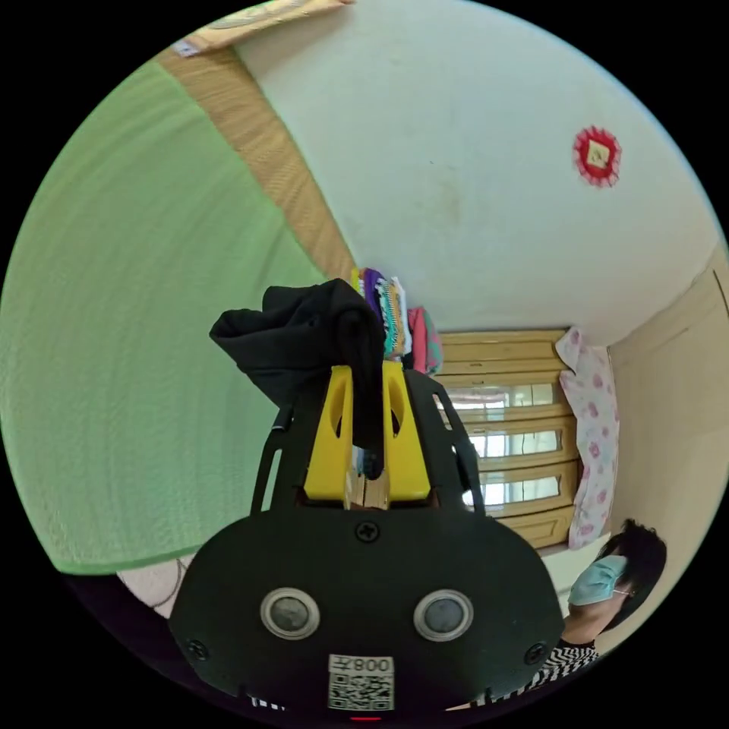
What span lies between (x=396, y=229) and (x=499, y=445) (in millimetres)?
1699

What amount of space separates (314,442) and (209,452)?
1.218ft

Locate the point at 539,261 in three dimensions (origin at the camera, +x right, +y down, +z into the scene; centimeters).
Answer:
(98.9, -64.9, 91.2)

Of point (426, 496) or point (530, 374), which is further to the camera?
point (530, 374)

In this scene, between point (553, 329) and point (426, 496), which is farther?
point (553, 329)

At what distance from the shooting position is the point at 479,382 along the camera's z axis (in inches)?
64.68

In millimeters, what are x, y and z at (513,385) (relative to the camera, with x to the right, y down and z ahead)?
(1207, 100, 1563)

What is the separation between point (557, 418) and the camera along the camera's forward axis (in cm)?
140.2

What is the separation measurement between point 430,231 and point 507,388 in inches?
53.87

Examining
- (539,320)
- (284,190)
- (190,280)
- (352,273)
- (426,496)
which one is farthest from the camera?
(539,320)

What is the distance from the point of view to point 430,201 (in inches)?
28.30

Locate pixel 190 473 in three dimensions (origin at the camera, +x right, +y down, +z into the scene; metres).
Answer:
(-0.302, 0.169, 0.262)

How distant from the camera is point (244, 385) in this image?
409 mm

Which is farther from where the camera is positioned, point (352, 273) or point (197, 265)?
point (352, 273)

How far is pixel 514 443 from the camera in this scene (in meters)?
1.484

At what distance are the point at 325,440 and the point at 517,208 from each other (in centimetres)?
117.1

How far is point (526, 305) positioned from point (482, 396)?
2.651ft

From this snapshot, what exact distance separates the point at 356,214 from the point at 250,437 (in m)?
0.958

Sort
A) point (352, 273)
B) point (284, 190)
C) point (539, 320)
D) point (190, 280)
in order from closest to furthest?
1. point (190, 280)
2. point (284, 190)
3. point (352, 273)
4. point (539, 320)

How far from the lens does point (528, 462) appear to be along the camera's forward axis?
4.655 feet

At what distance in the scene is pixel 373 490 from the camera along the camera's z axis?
5.583 ft

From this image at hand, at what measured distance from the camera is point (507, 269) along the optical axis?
1037mm

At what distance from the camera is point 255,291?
43.6cm
